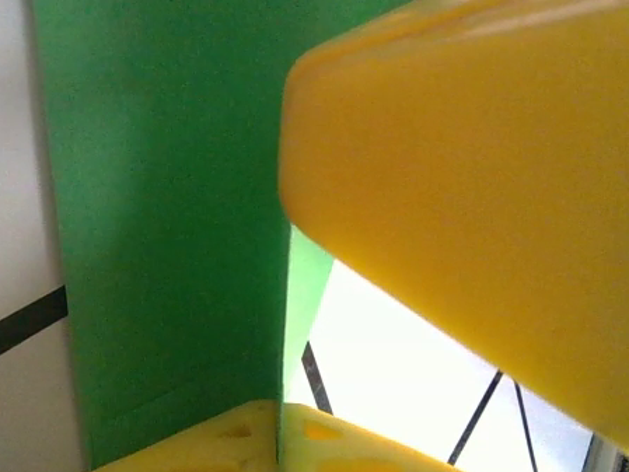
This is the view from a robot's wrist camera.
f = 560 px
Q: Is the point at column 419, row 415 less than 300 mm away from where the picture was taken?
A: Yes
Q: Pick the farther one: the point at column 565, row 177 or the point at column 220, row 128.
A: The point at column 220, row 128
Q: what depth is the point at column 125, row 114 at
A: 80 mm
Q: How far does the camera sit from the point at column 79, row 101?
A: 74 mm
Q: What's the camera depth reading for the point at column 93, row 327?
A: 75 mm
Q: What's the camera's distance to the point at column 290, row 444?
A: 75 mm
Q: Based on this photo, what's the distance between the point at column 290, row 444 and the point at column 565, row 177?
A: 52 mm
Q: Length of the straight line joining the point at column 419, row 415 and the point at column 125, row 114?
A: 113 mm
